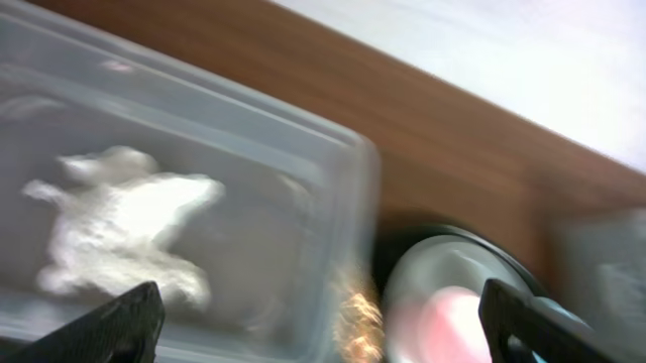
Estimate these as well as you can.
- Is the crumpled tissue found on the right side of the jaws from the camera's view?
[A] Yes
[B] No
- [B] No
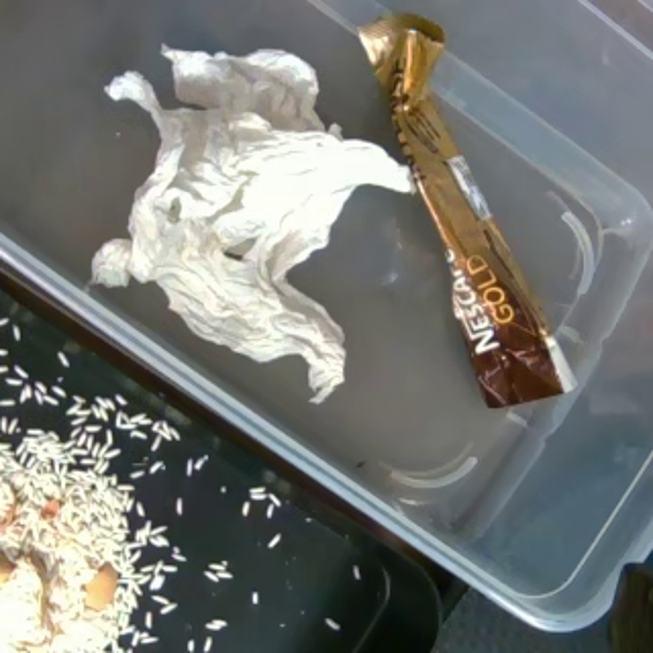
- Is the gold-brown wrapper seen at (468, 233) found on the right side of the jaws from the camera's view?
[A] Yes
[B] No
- [A] Yes
